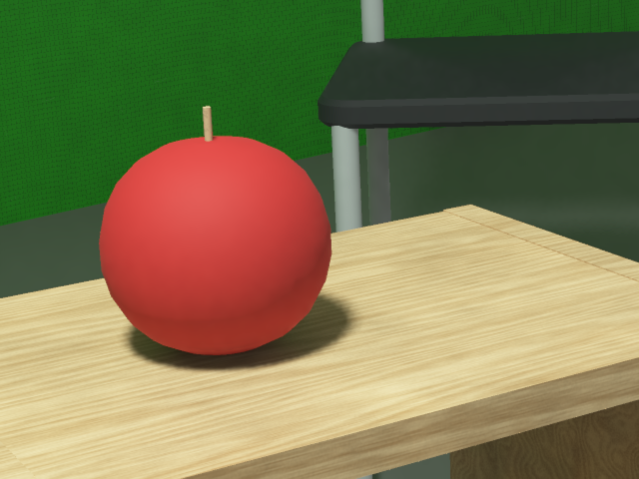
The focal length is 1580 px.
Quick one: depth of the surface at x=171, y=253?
Close to 45.4 centimetres.
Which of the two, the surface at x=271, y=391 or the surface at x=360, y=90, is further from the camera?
My answer is the surface at x=360, y=90.
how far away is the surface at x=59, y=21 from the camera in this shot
300.5 centimetres from the camera.
